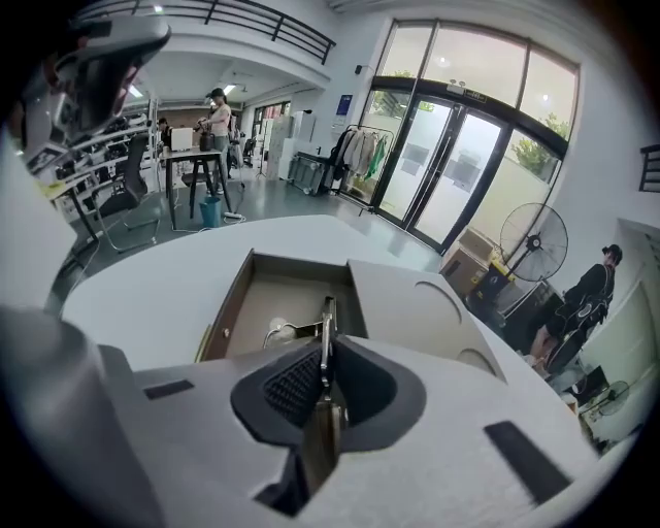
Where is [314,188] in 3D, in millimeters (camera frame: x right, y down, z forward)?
(-331, -1439, 2988)

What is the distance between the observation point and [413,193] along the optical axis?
243.8 centimetres

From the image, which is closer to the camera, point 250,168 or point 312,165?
point 312,165

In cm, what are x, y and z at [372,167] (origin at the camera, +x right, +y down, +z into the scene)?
(71.2, -152.6, 232.6)

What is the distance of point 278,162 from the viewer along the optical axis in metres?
3.52

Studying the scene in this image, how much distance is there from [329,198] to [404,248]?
1.85 m

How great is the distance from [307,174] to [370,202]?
1.44 meters

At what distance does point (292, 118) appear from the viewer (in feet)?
9.53

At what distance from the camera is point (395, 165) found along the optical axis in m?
2.48

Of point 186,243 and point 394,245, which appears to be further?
point 394,245

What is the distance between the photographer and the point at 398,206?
2.70 m

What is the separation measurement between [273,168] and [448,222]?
422.7 centimetres

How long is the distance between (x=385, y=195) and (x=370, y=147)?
930 mm

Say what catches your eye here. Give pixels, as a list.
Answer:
- open container (270, 295)

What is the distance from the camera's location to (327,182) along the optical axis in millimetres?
3205

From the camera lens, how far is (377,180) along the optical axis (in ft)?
8.97

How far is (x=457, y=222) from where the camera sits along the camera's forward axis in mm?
2046

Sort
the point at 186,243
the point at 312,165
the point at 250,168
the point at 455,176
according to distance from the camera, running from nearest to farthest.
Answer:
the point at 186,243
the point at 455,176
the point at 312,165
the point at 250,168
